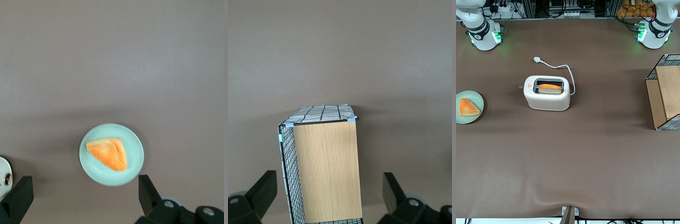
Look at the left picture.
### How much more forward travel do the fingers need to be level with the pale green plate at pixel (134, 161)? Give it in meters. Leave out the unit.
0.40

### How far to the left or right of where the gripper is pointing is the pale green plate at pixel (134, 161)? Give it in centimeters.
12 right

